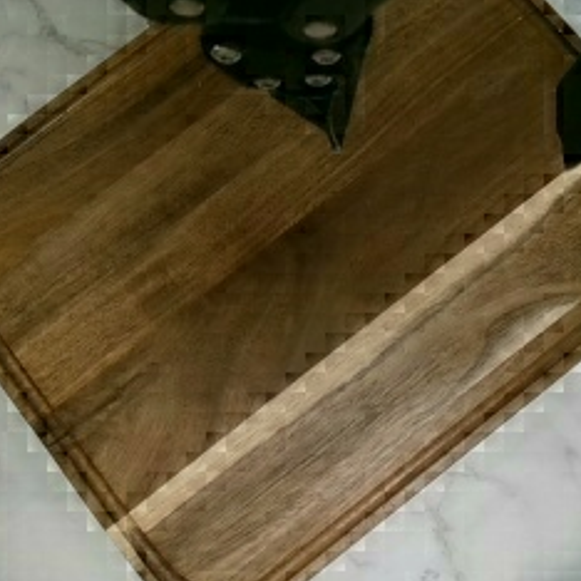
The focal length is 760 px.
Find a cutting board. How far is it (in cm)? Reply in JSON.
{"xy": [264, 311], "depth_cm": 44.3}
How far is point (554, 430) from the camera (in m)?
0.440
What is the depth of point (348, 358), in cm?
43.8
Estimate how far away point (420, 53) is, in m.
0.460
